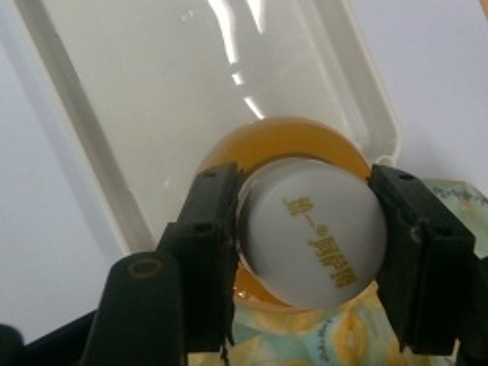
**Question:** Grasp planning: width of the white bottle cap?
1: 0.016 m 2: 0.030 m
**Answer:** 2

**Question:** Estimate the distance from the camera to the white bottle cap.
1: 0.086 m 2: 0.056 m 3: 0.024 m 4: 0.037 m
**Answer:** 1

